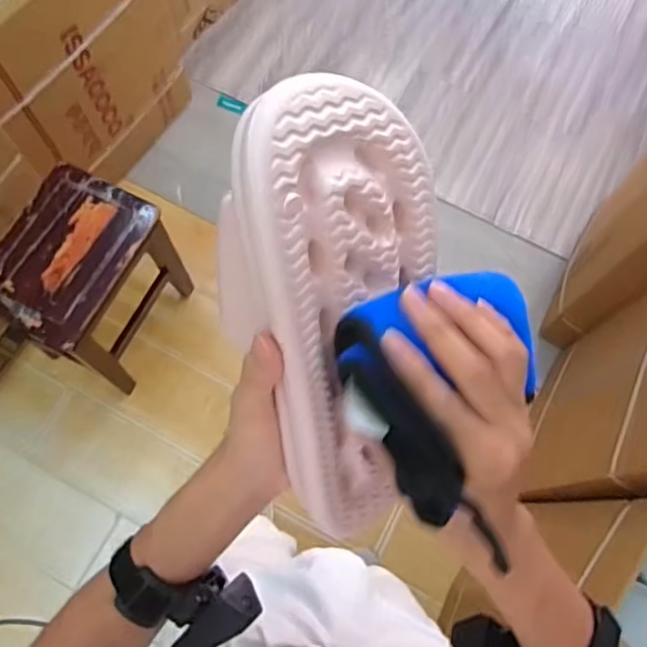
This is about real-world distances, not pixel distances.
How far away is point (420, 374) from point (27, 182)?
51.62 inches

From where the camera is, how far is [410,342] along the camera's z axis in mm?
313

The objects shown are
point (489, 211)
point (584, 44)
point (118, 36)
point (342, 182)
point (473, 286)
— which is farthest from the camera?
point (584, 44)

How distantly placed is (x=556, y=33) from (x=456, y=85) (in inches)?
17.08

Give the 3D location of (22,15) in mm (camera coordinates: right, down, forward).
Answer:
(-632, -648, 1282)

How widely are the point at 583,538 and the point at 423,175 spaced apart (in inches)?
35.36

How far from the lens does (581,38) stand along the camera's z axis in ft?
7.00

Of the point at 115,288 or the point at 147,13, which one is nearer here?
the point at 115,288

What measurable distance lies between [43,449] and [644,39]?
2383mm

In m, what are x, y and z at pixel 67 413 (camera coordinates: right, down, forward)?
(-0.683, 0.238, 1.674)

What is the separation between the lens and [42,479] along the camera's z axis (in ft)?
5.40

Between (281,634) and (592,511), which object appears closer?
(281,634)

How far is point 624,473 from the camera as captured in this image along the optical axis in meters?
0.99

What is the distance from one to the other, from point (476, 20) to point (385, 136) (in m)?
2.14

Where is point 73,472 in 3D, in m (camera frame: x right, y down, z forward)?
(-0.660, 0.392, 1.661)

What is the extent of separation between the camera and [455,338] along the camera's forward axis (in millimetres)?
328

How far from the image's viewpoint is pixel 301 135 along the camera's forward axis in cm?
27.1

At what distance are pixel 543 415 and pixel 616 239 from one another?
46.4 centimetres

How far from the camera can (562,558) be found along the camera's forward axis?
104.0cm

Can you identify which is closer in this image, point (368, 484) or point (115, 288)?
point (368, 484)

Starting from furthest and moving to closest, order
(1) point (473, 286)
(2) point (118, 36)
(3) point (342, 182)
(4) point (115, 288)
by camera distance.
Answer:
(2) point (118, 36)
(4) point (115, 288)
(1) point (473, 286)
(3) point (342, 182)

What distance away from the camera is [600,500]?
40.47 inches

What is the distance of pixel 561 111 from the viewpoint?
2036mm
